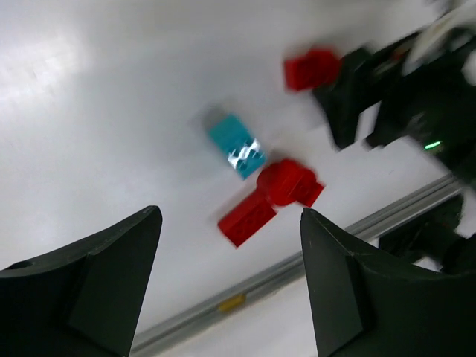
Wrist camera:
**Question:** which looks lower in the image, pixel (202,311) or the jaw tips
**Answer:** Pixel (202,311).

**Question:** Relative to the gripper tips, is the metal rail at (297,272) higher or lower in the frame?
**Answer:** Lower.

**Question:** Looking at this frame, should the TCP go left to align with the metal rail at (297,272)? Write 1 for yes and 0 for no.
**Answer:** 0

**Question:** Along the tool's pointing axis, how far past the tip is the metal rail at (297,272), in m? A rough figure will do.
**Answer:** 0.09 m.

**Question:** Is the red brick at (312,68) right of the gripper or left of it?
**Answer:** Right.

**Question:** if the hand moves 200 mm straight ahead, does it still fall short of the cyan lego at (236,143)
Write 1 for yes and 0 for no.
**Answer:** 0

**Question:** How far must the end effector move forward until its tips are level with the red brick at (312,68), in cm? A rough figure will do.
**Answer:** 19 cm.

